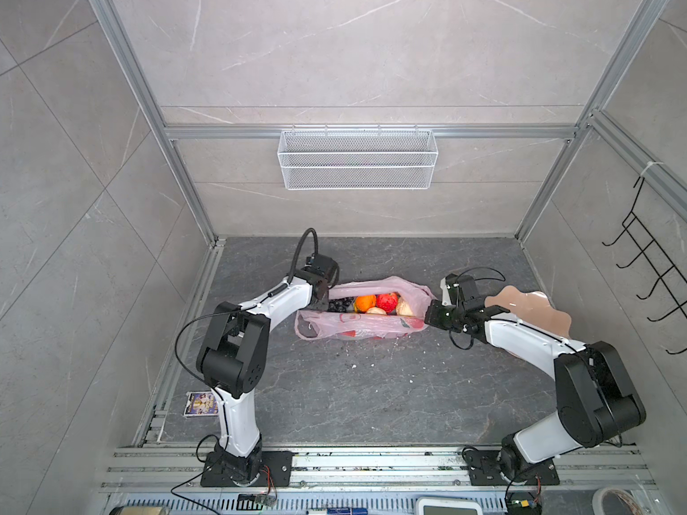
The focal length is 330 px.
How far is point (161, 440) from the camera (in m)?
0.79
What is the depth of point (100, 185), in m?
0.73
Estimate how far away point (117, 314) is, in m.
0.78
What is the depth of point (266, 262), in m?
1.16
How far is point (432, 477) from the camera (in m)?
0.74
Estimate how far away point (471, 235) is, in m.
1.25
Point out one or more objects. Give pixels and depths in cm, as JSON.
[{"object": "pink scalloped plate", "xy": [535, 307], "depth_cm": 99.4}, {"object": "aluminium base rail", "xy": [316, 472], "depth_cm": 76.0}, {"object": "black wire hook rack", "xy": [653, 253], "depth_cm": 73.9}, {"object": "white wire mesh basket", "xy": [300, 168], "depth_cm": 100.7}]
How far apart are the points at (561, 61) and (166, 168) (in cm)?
112.7
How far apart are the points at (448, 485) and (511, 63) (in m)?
1.03
